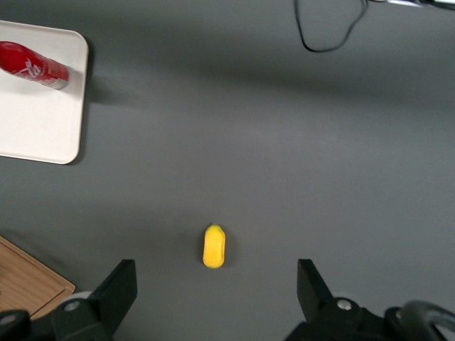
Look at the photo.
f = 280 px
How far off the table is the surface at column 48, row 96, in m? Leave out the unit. 0.000
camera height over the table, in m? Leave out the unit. 0.570
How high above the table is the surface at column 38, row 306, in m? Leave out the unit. 0.091
